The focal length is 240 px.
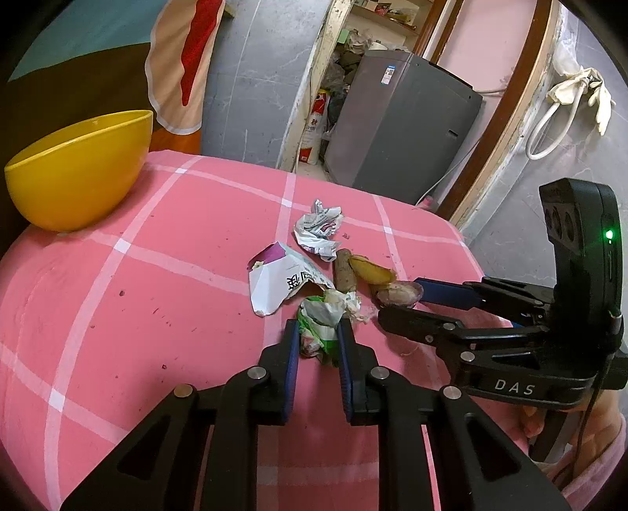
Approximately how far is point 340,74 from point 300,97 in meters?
0.991

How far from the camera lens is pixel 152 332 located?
0.312 ft

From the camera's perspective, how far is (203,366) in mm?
96

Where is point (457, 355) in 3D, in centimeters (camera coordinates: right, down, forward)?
(6.5, 4.1, 9.0)

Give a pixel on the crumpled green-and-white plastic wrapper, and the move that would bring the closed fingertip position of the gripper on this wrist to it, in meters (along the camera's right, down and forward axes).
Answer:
(320, 328), offset (0.003, -0.003, -0.015)

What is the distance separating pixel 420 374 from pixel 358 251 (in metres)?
0.110

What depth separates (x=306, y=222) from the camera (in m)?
0.178

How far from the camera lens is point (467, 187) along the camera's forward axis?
2.525ft

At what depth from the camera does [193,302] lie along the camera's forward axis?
11.7 centimetres

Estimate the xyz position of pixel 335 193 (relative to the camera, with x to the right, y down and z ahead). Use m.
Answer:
(0.023, -0.077, 0.254)

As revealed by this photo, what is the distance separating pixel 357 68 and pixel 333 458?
5.046 feet

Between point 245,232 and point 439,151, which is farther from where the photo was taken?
point 439,151

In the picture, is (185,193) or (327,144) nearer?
(185,193)

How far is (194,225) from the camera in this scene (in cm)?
15.2

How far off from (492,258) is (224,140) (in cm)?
101.3

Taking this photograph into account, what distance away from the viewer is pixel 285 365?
0.084 metres

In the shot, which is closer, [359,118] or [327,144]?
[359,118]

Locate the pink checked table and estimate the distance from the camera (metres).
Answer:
(157, 299), 0.108 metres

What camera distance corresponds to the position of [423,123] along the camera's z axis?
85.5 centimetres
